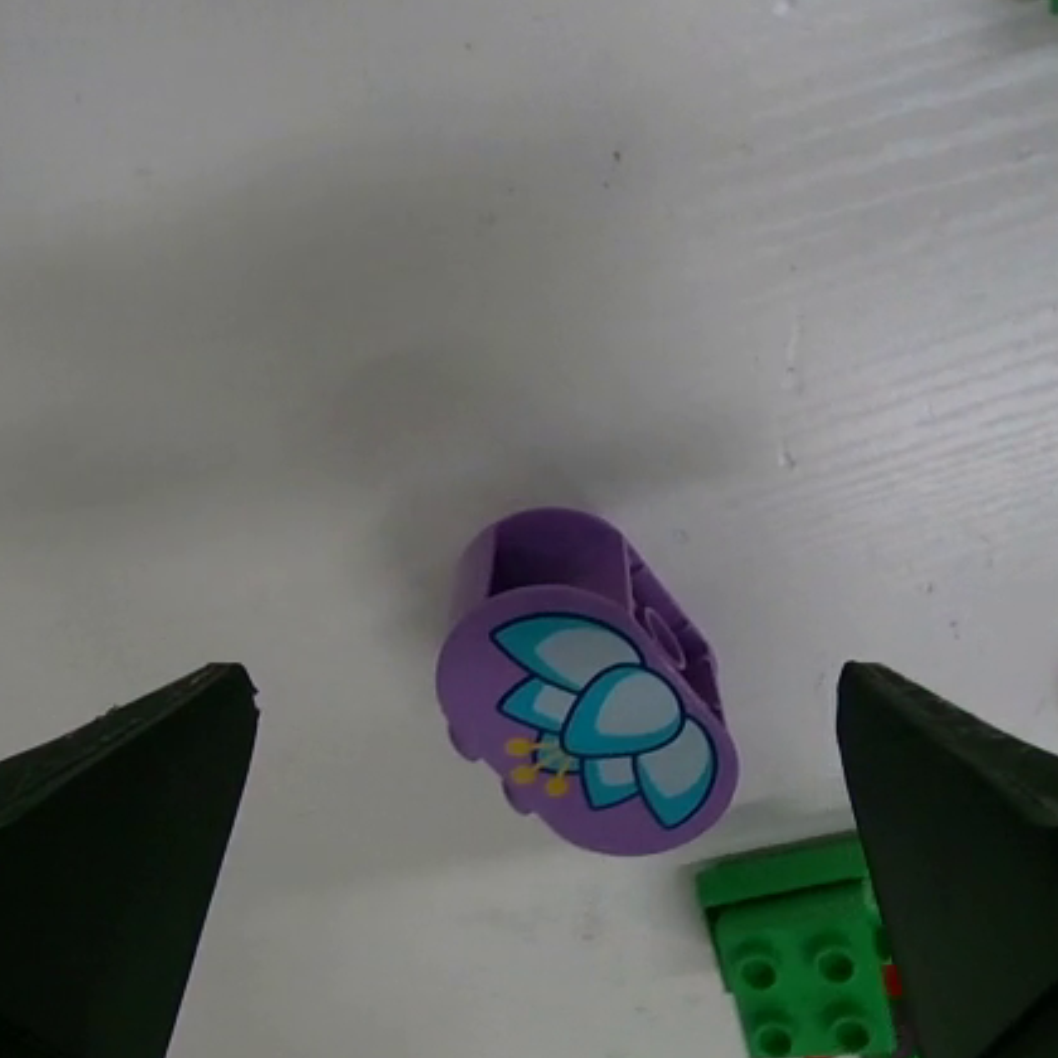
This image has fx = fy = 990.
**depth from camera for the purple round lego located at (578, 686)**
Around 16.8 centimetres.

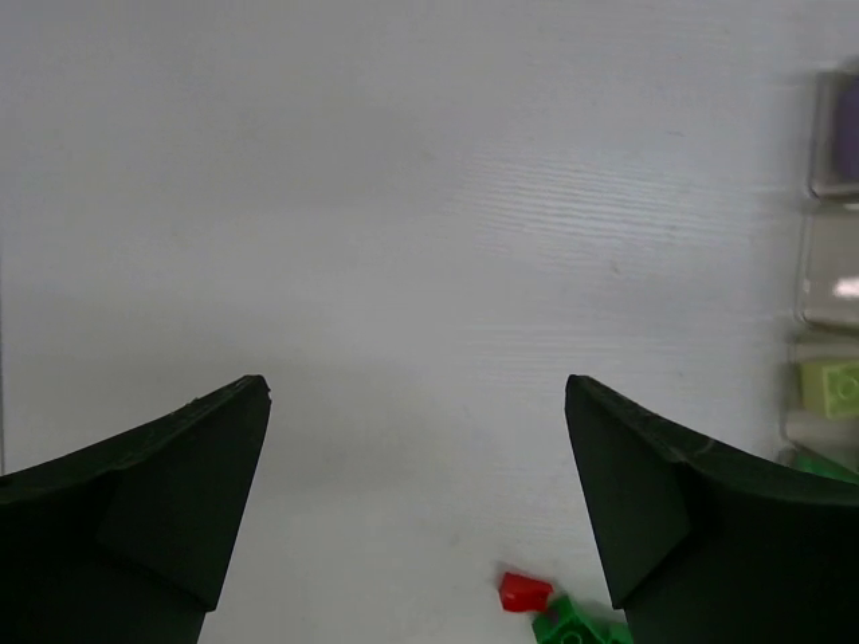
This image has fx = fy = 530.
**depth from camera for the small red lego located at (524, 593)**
Around 33.6 centimetres.

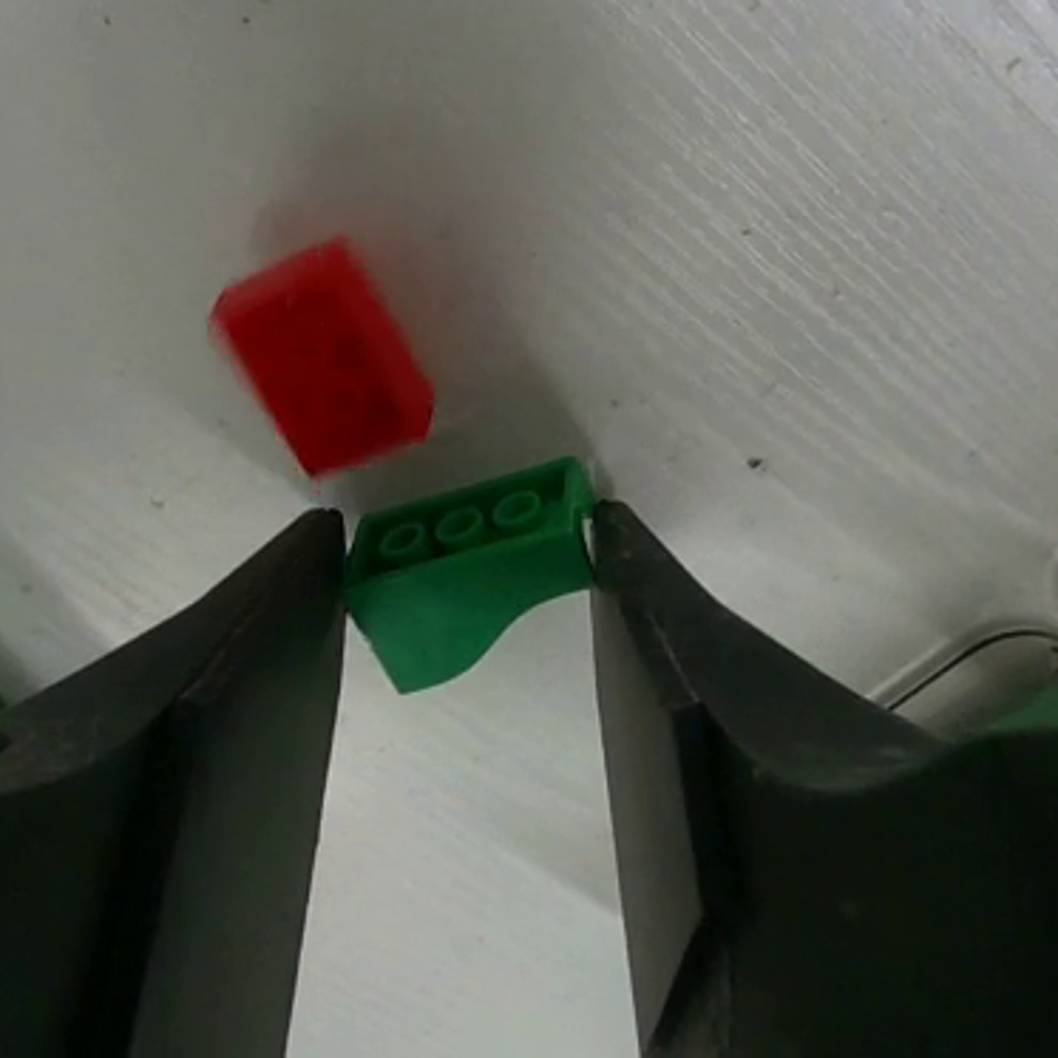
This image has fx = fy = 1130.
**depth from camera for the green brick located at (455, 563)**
Around 13.7 centimetres.

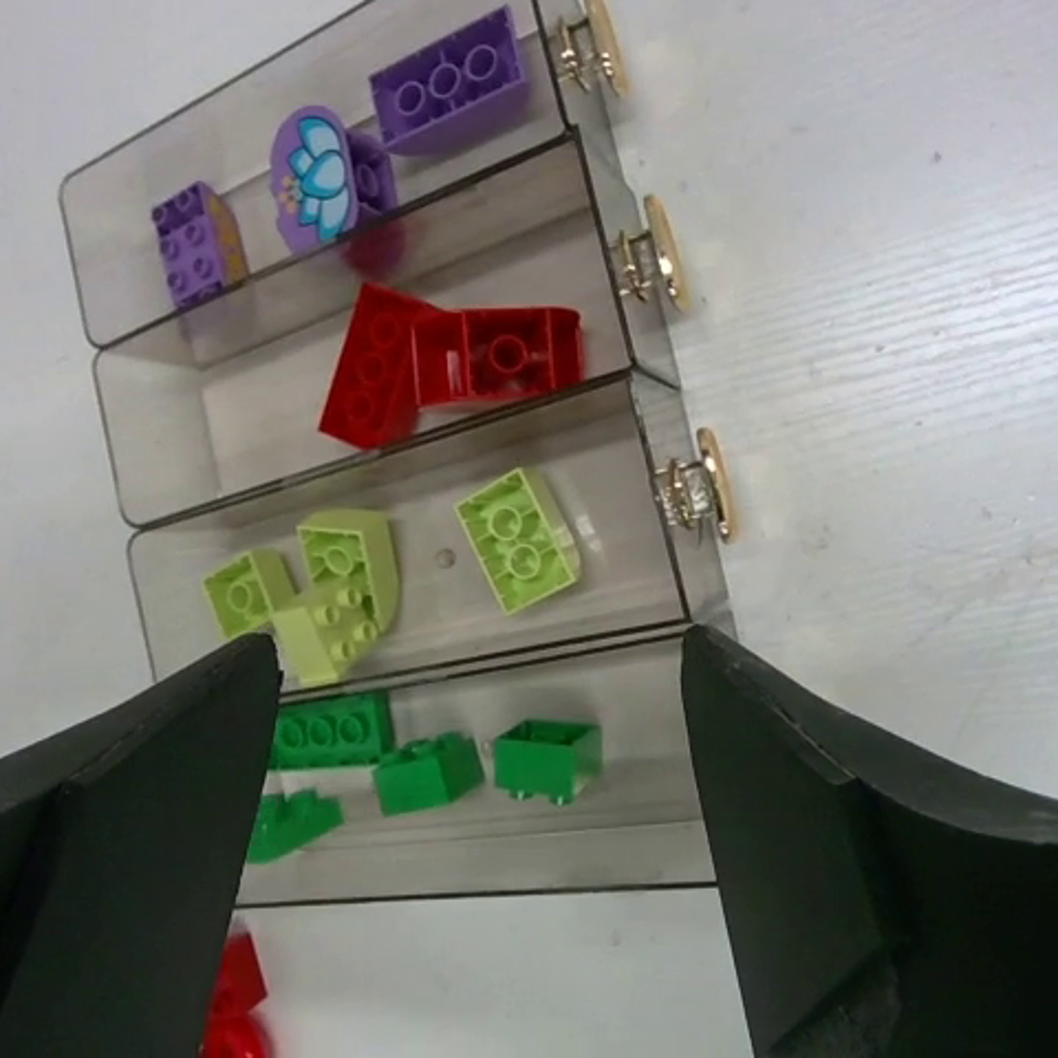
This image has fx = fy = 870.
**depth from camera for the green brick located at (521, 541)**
Around 33.2 centimetres.

